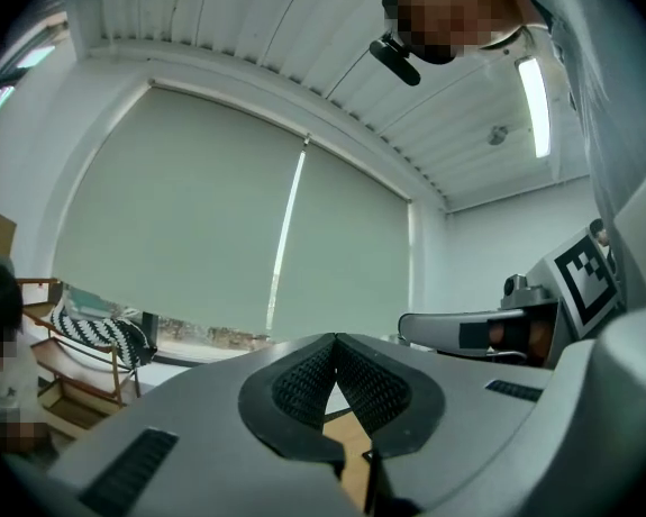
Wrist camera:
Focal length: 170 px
Measured in 3D, the distance from pixel (420, 154) to pixel (360, 283) is 2.10 m.
Measured in 3D, the distance from pixel (278, 103) to pixel (361, 329) is 2.62 m.
Measured in 3D, the distance from pixel (199, 171) to pixel (301, 273) is 1.25 m.
The offset in depth of pixel (463, 288) relative to pixel (420, 154) is 0.59 m.
Pixel (301, 273) sits 1.54 m from the camera.
The camera is separated from pixel (199, 171) by 1.14 m.
